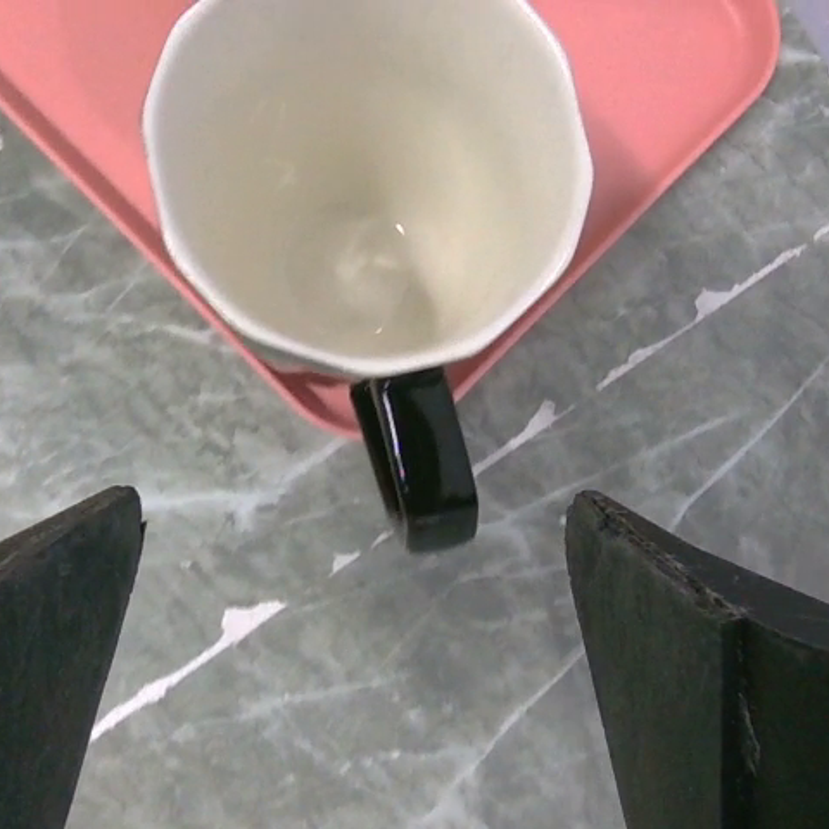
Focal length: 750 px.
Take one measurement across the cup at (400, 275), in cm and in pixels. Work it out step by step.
Real span ~ 6.8 cm
Endpoints: (183, 275), (560, 275)
Apparent span = 560 - 183 = 377 px
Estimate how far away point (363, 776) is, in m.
0.244
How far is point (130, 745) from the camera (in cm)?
23.7
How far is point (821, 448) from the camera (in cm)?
26.5
